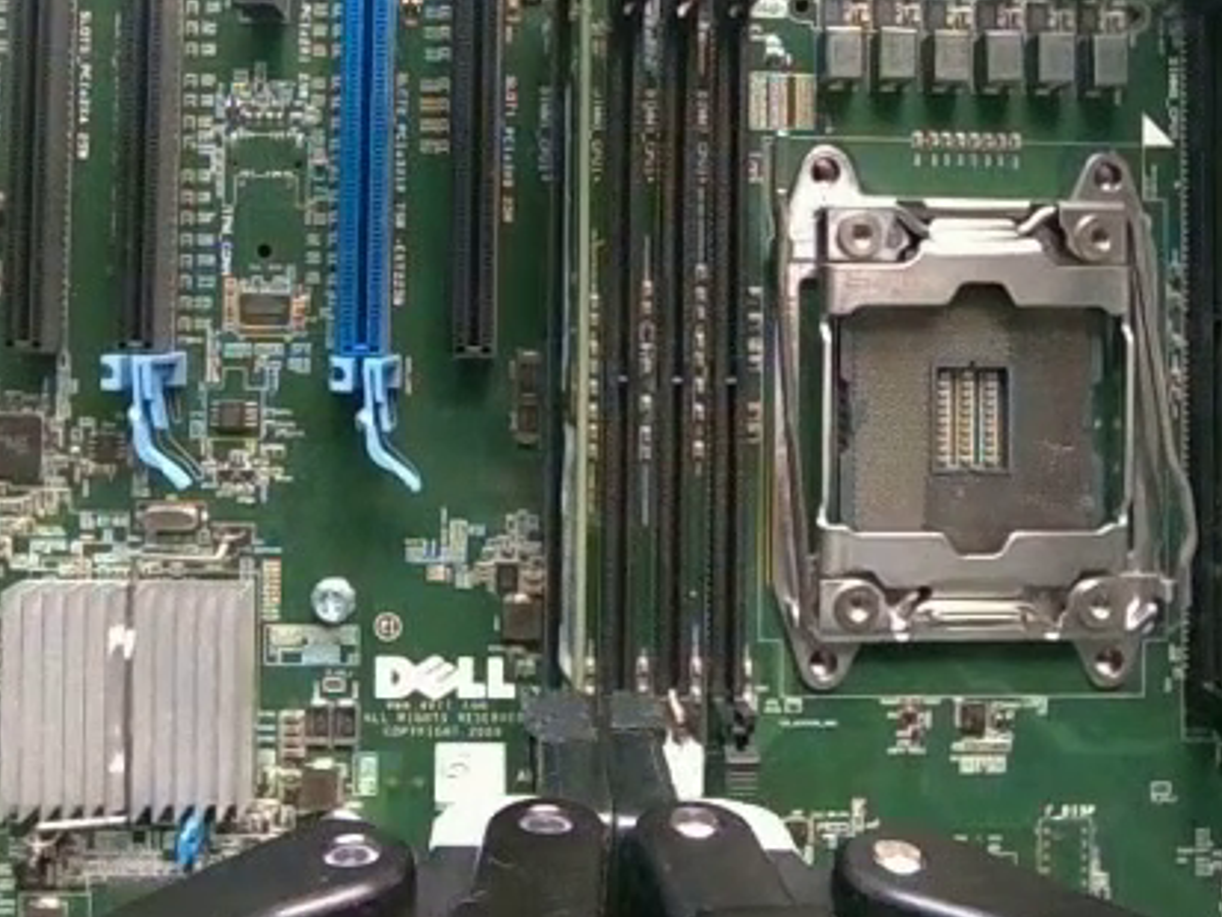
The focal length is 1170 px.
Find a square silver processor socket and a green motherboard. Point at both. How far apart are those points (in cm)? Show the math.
Square silver processor socket: pixel (971, 424), depth: about 22.5 cm
Green motherboard: pixel (338, 510), depth: about 22.2 cm
Difference in the image plane: about 12.3 cm
Depth difference = 22.5 - 22.2 = 0.3 cm
Total distance = sqrt(difference in the image plane^2 + depth difference^2) = sqrt(12.3^2 + 0.3^2) = 12.3 cm
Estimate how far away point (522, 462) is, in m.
0.224
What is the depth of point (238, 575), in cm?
22.1
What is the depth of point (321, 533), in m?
0.222
